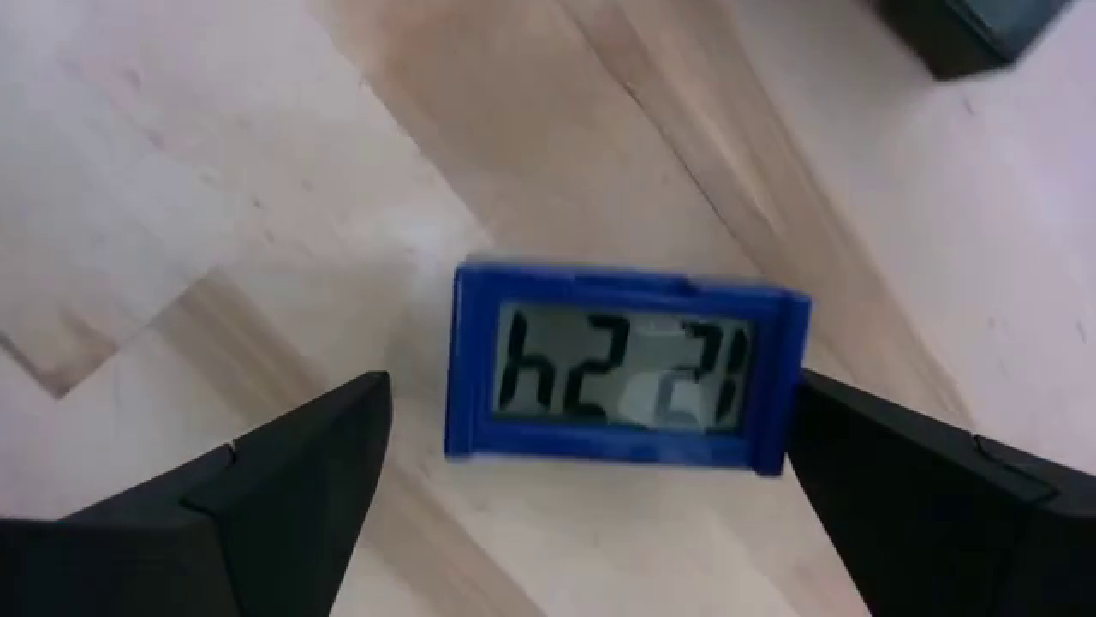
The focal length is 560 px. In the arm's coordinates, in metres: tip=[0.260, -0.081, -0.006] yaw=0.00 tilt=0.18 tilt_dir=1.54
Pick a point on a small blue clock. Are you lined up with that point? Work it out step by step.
Small blue clock: at (620, 364)
Where the gripper would land: (599, 400)
Error right in the picture: about 0.002 m
Error up in the picture: about 0.010 m
Picture right, in the arm's axes = (cos(yaw), sin(yaw)) = (cos(0.00), sin(0.00)) = (1.000, 0.000)
Picture up, in the arm's axes = (-sin(yaw), cos(yaw)) = (0.000, 1.000)
Move = error right * picture right + error up * picture up = 0.002 * (1.000, 0.000) + 0.010 * (0.000, 1.000) = (0.002, 0.010) m
New position = tip + move = (0.260, -0.081) + (0.002, 0.010) = (0.262, -0.071) m
Length of the move = sqrt(0.002^2 + 0.010^2) = 0.010 m
Lined up (within 0.02 m)? 0.010 < 0.02, so yes
